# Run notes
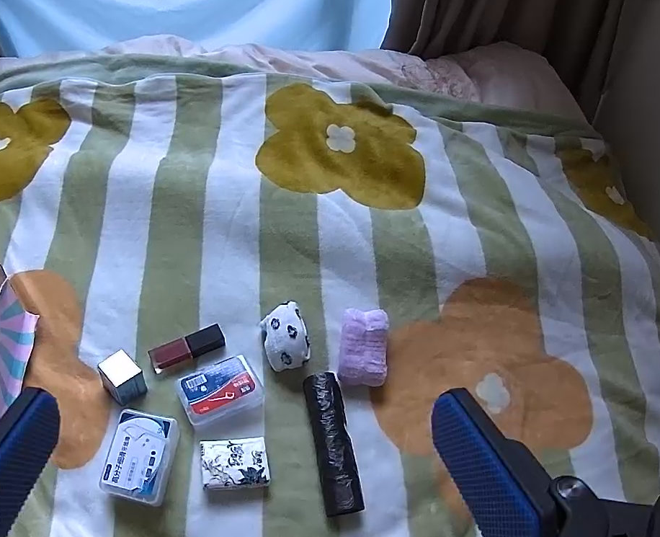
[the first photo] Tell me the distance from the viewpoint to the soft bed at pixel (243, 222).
530 mm

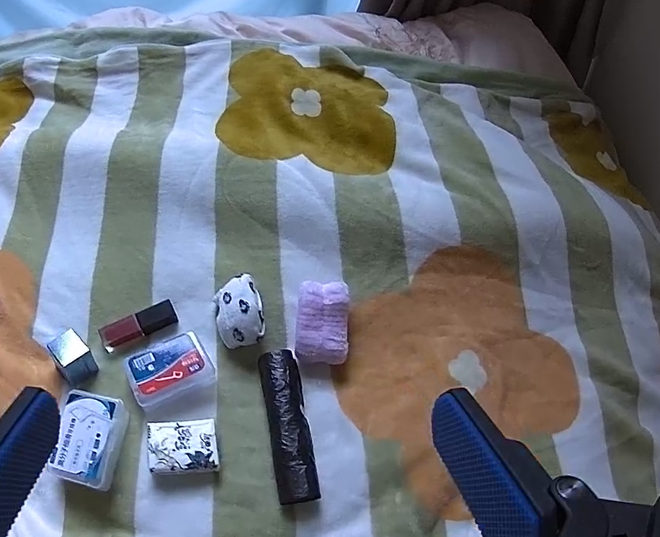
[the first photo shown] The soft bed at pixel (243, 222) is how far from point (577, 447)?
491 mm

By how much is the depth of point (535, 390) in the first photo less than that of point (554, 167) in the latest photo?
81 mm

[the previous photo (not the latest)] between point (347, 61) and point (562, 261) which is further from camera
point (347, 61)

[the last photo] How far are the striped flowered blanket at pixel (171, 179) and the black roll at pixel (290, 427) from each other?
320 mm

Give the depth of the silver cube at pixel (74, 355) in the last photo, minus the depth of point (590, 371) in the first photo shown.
-109 mm

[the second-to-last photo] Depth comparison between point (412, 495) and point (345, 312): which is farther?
point (345, 312)

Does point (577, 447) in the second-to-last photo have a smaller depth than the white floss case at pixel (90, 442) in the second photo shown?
no

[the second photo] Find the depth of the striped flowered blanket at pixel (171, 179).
500 mm

